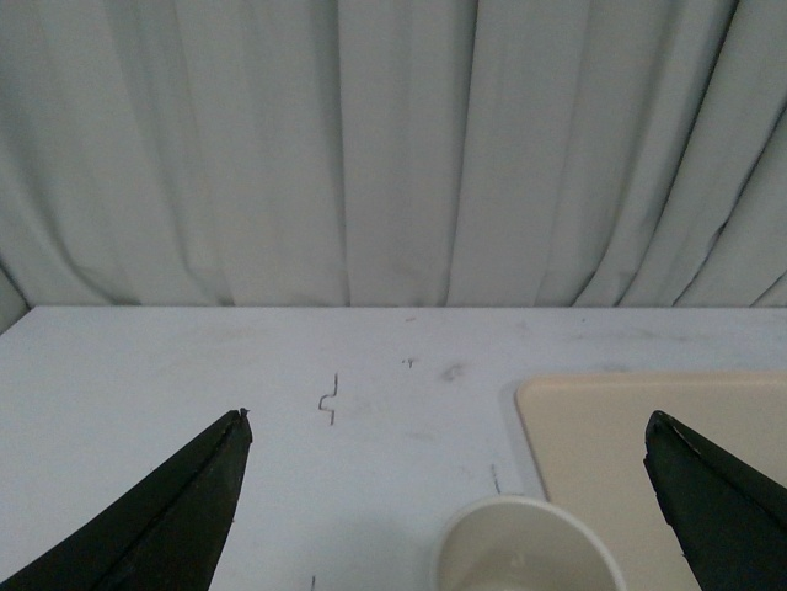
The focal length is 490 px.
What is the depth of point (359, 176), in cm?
49.9
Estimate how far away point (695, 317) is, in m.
0.603
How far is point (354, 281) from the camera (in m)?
0.586
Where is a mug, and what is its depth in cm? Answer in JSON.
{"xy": [524, 549], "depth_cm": 29.4}
